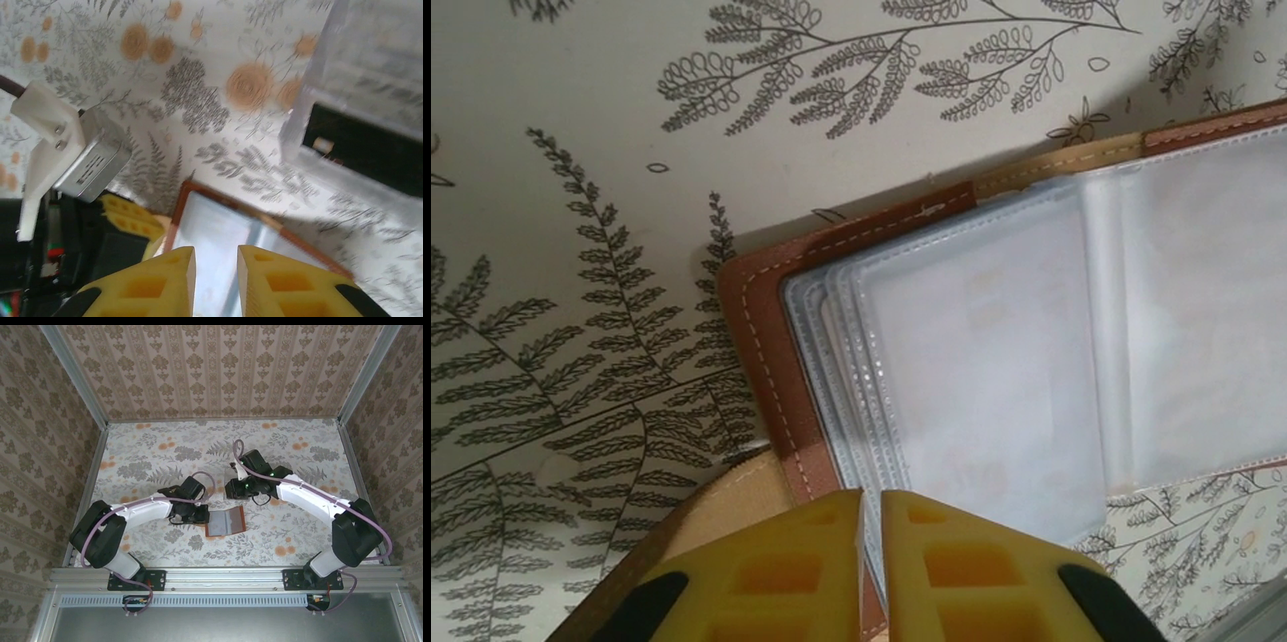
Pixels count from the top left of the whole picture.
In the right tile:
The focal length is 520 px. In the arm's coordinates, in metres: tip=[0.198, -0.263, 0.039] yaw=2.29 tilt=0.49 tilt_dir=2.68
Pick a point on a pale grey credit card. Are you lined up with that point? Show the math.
Pale grey credit card: pixel (966, 389)
Going straight down, the gripper lands at: (833, 465)
Gap right in the picture ≈ 0.030 m
Gap up in the picture ≈ 0.013 m
Picture right, in the arm's axes = (cos(yaw), sin(yaw)) = (cos(2.29), sin(2.29)) = (-0.659, 0.752)
Picture up, in the arm's axes = (-sin(yaw), cos(yaw)) = (-0.752, -0.659)
Move = gap right × picture right + gap up × picture up = 0.030 × (-0.659, 0.752) + 0.013 × (-0.752, -0.659) = (-0.030, 0.014) m
Target = tip + move = (0.198, -0.263) + (-0.030, 0.014) = (0.168, -0.249) m
Distance to move = √((-0.030)² + 0.014²) = 0.033 m
Lined up (within 0.02 m)? 0.033 ≥ 0.02, so no
